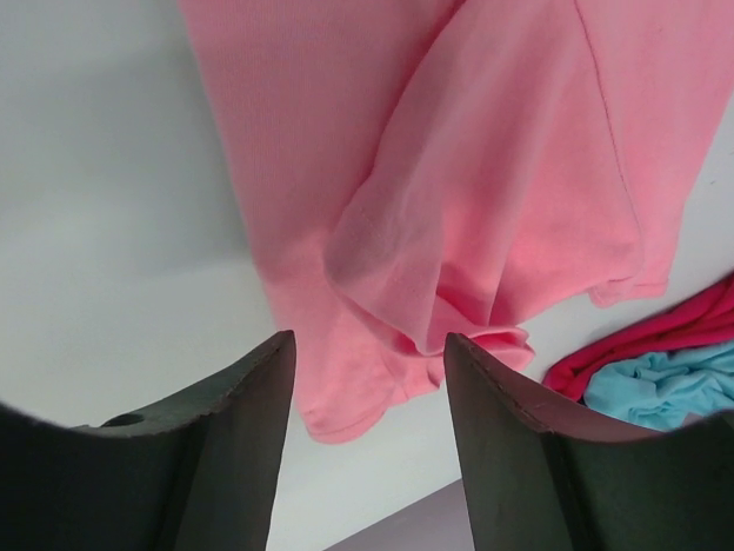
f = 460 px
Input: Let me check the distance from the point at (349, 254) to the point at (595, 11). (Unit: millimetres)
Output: 118 millimeters.
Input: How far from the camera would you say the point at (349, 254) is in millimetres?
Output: 163 millimeters.
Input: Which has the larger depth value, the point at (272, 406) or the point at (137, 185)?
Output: The point at (137, 185).
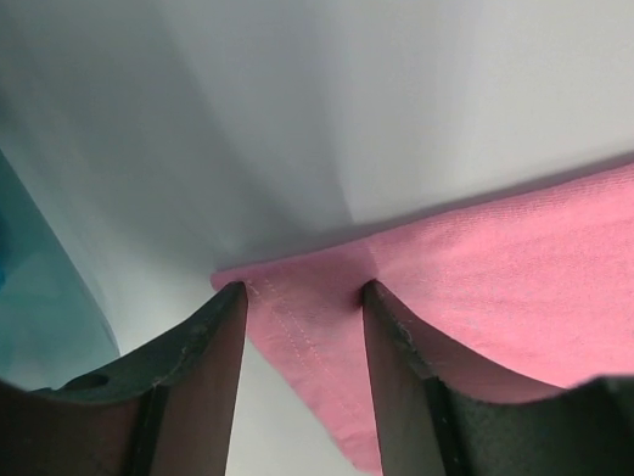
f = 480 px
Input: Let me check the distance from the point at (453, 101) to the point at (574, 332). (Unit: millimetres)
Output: 91 millimeters.
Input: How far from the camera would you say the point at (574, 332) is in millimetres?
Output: 151 millimeters.
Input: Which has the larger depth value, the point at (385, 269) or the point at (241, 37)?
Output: The point at (385, 269).
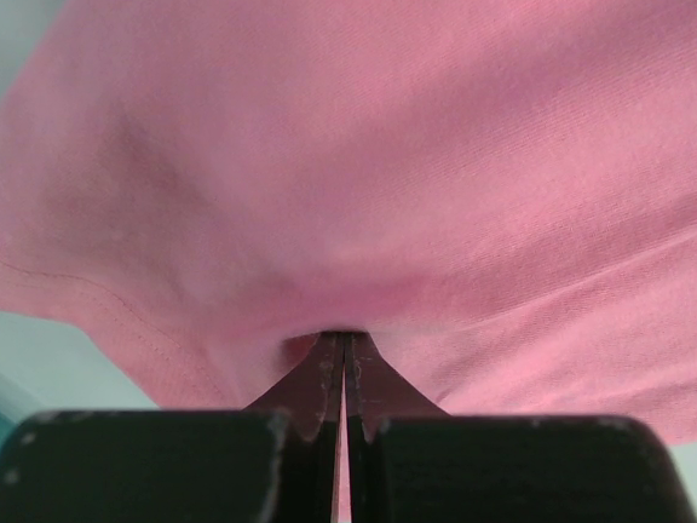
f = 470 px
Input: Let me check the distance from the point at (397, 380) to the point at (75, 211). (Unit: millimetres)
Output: 96 millimeters.
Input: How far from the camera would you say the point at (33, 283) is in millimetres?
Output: 143 millimeters.
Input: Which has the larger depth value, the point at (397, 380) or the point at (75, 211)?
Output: The point at (75, 211).
